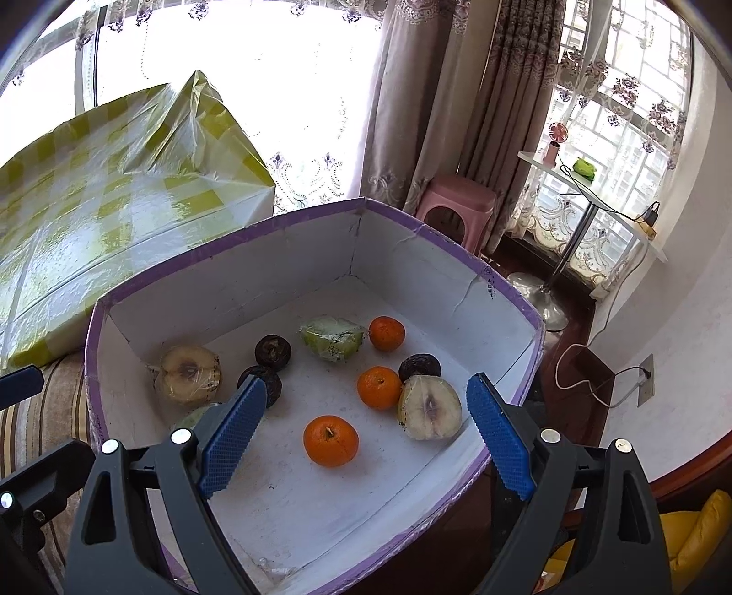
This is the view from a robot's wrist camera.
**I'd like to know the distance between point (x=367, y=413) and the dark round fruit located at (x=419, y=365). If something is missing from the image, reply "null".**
Looks like 6.8 centimeters.

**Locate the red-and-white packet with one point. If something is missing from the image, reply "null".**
null

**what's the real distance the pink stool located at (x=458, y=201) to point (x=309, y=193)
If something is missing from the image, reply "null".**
Roughly 60.4 centimeters.

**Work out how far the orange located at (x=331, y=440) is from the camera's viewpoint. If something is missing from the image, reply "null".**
It's about 19.6 centimeters away.

